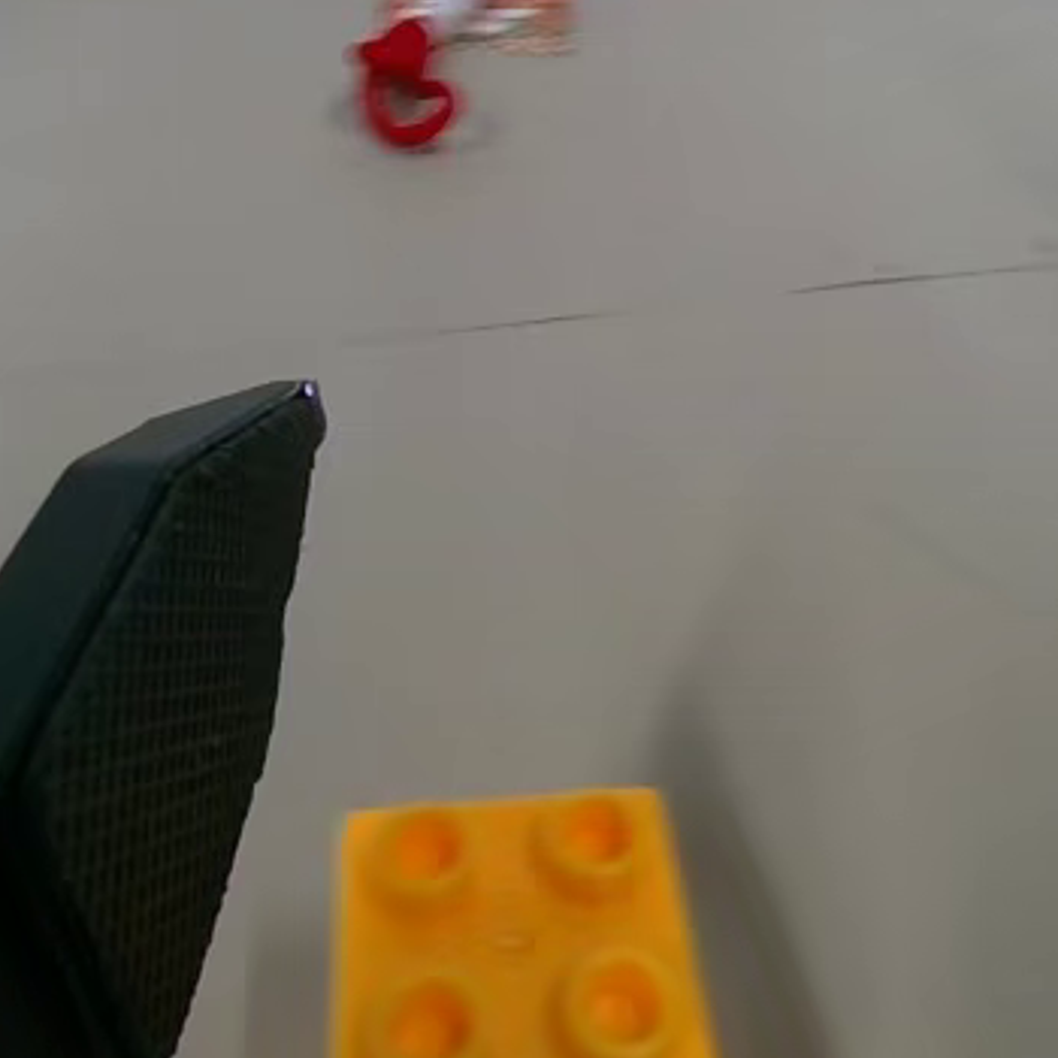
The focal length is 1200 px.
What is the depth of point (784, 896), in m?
0.152
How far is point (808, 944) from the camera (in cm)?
14.7
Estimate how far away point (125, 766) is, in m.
0.064
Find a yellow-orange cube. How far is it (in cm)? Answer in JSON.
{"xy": [527, 935], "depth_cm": 11.5}
